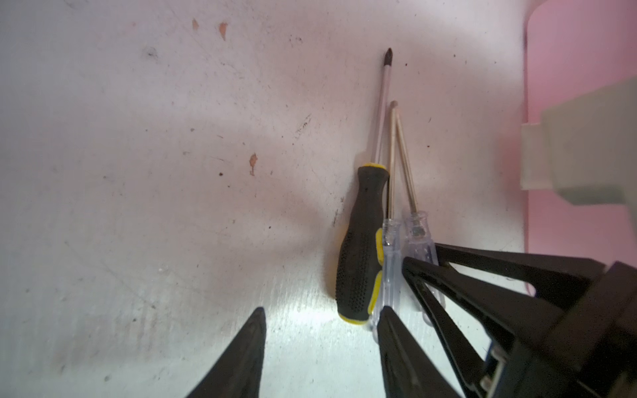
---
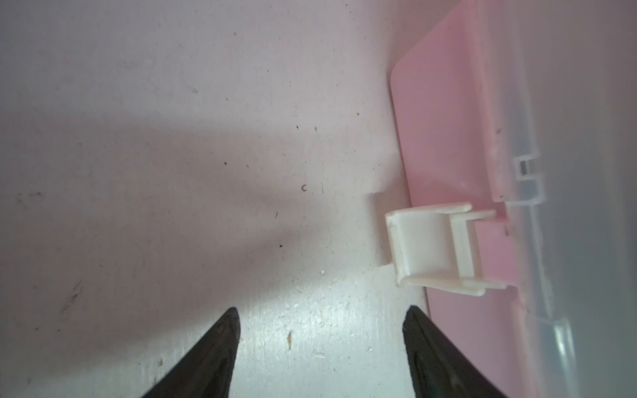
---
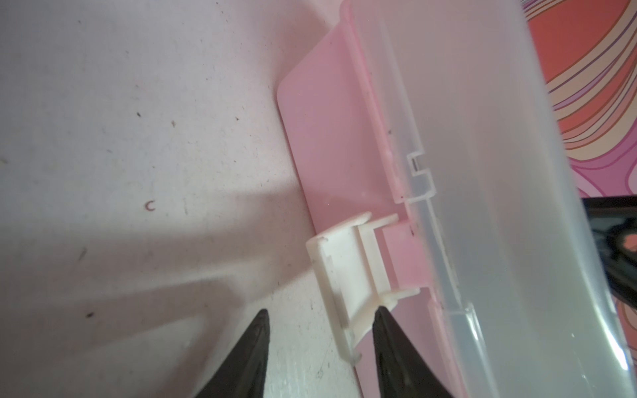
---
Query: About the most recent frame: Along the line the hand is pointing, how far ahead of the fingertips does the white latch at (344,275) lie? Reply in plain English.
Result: 2 centimetres from the fingertips.
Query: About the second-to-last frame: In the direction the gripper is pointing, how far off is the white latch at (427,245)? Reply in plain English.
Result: About 6 centimetres, forward only.
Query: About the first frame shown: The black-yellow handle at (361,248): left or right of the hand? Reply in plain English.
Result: Going by the photo, right.
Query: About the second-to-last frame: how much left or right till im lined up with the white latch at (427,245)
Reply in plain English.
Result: Roughly 7 centimetres to the right for the white latch at (427,245).
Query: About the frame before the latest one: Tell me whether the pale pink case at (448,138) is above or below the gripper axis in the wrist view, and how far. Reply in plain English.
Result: Target offset 6 centimetres up.
